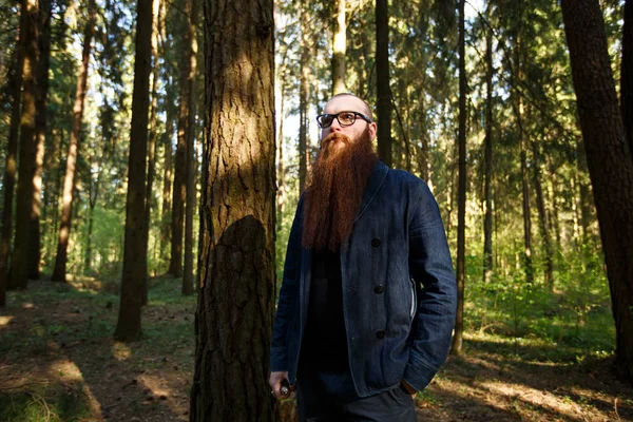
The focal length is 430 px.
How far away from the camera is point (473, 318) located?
12.1 m

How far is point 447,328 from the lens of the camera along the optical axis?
5.42ft

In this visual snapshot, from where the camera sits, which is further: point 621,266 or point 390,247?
point 621,266

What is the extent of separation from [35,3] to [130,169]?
194 inches

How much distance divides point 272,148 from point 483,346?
27.5ft

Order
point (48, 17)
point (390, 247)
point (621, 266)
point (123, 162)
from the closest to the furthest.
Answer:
1. point (390, 247)
2. point (621, 266)
3. point (48, 17)
4. point (123, 162)

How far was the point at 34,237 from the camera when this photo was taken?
1488 centimetres

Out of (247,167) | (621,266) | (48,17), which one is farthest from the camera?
(48,17)

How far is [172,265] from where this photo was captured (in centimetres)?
1984

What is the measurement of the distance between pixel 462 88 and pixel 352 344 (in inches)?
307

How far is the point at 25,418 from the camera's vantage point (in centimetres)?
390

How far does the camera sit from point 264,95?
3289 mm

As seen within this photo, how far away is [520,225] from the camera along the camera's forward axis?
81.4ft

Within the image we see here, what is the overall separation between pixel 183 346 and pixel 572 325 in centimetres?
930

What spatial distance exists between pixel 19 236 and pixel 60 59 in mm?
10353

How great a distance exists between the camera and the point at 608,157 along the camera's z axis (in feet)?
19.3

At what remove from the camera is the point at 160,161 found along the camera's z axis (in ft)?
110

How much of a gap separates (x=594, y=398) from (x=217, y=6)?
658 cm

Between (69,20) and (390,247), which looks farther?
(69,20)

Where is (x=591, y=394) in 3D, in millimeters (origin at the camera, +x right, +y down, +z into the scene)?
(3823, 2546, 5965)

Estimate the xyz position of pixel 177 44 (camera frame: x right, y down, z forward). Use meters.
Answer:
(-6.04, -7.23, 18.66)

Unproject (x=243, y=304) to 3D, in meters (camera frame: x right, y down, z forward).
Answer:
(-0.53, 0.67, 3.07)

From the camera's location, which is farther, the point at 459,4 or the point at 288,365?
the point at 459,4
